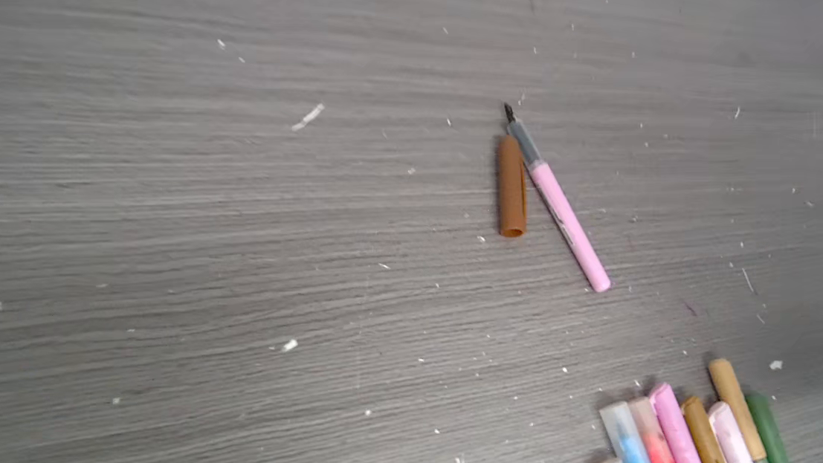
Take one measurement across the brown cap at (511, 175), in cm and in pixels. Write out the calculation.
True span ≈ 6.2 cm
Edge pixels: (511, 135), (512, 236)
Apparent span = sqrt((512 - 511)^2 + (236 - 135)^2) = 101 px
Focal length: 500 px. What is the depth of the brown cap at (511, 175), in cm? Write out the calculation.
Distance = focal length * true span / apparent span = 500 * 6.2 / 101 = 30.7 cm
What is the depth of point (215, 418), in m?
0.217
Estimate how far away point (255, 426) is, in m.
0.222
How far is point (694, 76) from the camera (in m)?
0.394
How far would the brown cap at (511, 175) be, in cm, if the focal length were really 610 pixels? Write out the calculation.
Distance = focal length * true span / apparent span = 610 * 6.2 / 101 = 37.4 cm
